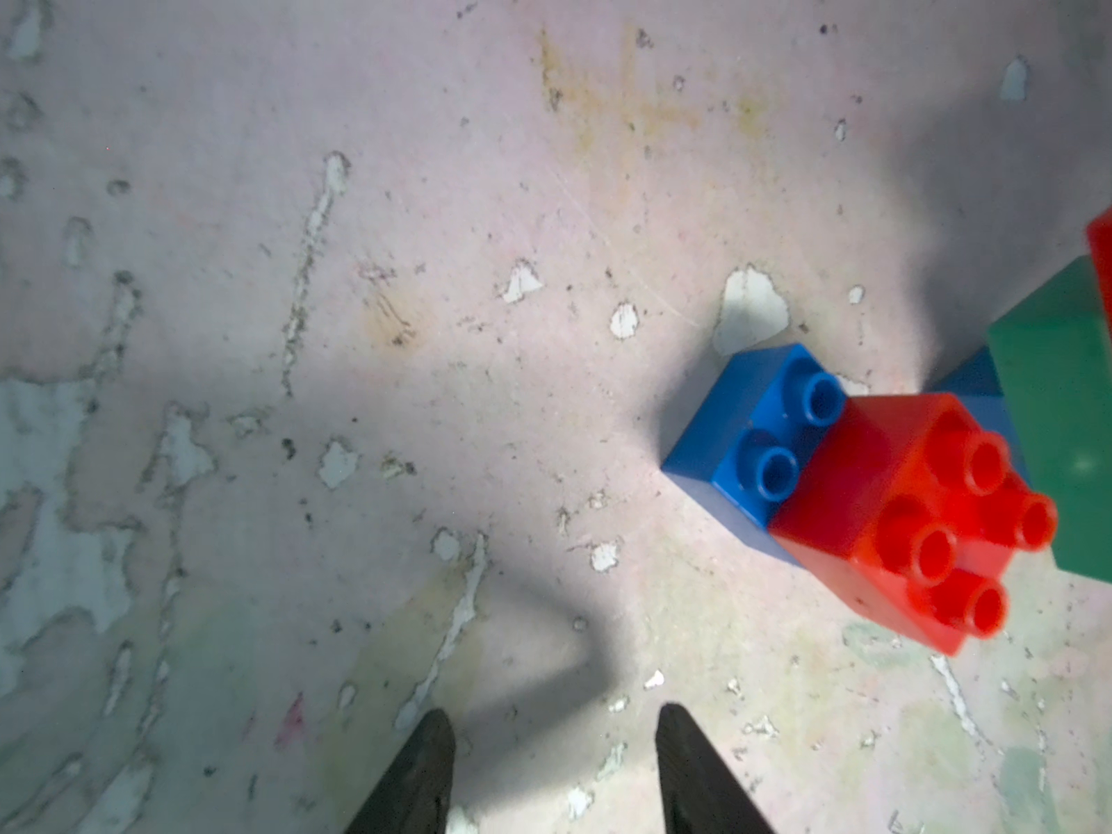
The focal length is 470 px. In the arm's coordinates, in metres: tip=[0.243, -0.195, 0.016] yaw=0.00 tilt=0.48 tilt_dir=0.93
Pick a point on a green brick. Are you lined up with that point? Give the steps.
Green brick: pixel (1071, 406)
Going straight down, the gripper lands at: (547, 697)
Error right in the picture: about 0.095 m
Error up in the picture: about 0.058 m
Picture right, in the arm's axes = (cos(yaw), sin(yaw)) = (cos(0.00), sin(0.00)) = (1.000, 0.000)
Picture up, in the arm's axes = (-sin(yaw), cos(yaw)) = (0.000, 1.000)
Move = error right * picture right + error up * picture up = 0.095 * (1.000, 0.000) + 0.058 * (0.000, 1.000) = (0.095, 0.058) m
Target = tip + move = (0.243, -0.195) + (0.095, 0.058) = (0.338, -0.137) m
Distance to move = sqrt(0.095^2 + 0.058^2) = 0.111 m
Lined up (within 0.02 m)? 0.111 >= 0.02, so no
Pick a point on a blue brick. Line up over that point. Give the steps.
Blue brick: pixel (770, 409)
Going straight down, the gripper lands at: (547, 697)
Error right in the picture: about 0.038 m
Error up in the picture: about 0.057 m
Picture right, in the arm's axes = (cos(yaw), sin(yaw)) = (cos(0.00), sin(0.00)) = (1.000, 0.000)
Picture up, in the arm's axes = (-sin(yaw), cos(yaw)) = (0.000, 1.000)
Move = error right * picture right + error up * picture up = 0.038 * (1.000, 0.000) + 0.057 * (0.000, 1.000) = (0.038, 0.057) m
Target = tip + move = (0.243, -0.195) + (0.038, 0.057) = (0.281, -0.138) m
Distance to move = sqrt(0.038^2 + 0.057^2) = 0.069 m
Already lined up (within 0.02 m)? 0.069 >= 0.02, so no
